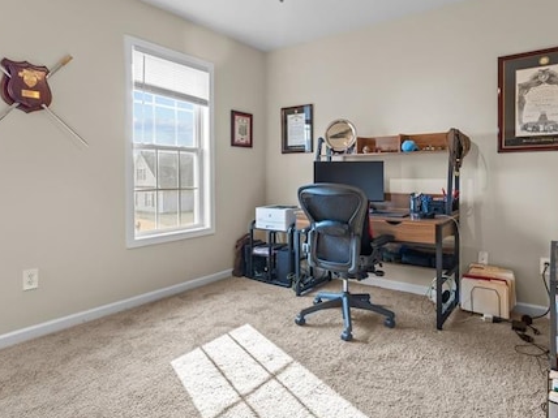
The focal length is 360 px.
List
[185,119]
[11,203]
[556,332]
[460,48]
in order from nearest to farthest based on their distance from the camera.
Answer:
[556,332]
[11,203]
[460,48]
[185,119]

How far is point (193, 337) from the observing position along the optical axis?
2.46 m

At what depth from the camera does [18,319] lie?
245 cm

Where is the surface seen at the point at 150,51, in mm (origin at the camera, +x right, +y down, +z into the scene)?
(-1088, -1352, 3034)

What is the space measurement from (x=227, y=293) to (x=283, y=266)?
588mm

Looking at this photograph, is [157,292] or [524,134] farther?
[157,292]

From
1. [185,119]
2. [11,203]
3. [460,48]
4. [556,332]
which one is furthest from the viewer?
[185,119]

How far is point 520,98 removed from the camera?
262cm

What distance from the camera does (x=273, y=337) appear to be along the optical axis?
2.43 m

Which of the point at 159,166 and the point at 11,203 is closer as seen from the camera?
the point at 11,203

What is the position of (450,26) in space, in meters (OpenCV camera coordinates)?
(1.47, -1.57, 2.90)

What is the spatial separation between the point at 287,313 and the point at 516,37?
9.18 feet

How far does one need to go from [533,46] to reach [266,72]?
265cm

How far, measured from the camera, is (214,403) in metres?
1.78

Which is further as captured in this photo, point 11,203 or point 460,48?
point 460,48

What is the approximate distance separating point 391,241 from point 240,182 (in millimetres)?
1890

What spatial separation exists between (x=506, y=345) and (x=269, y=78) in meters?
3.42

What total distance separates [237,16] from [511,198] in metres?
2.80

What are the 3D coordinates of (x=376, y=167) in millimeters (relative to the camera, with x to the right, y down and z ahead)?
(864, -374, 3109)

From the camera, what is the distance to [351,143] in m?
3.36

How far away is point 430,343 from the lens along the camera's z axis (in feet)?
7.51

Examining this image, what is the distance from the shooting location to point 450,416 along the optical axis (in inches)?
63.9

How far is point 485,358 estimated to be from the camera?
2078 millimetres
